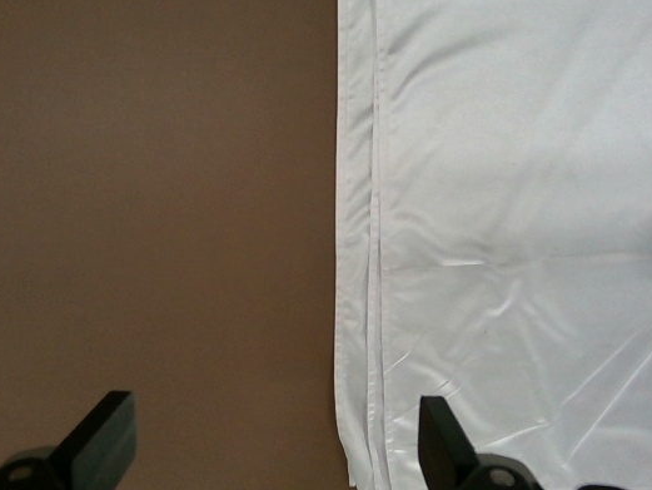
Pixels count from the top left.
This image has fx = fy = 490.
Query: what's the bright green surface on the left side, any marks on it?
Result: It's brown, not green; no obvious marks.
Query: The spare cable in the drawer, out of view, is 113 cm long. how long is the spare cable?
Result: 113 cm
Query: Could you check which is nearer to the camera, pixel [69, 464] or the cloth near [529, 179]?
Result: pixel [69, 464]
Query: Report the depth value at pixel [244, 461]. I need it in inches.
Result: 26 in
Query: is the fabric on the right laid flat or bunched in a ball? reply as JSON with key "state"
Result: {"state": "laid flat"}
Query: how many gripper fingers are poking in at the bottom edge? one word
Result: Two
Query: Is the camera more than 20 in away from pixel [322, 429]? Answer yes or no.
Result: yes
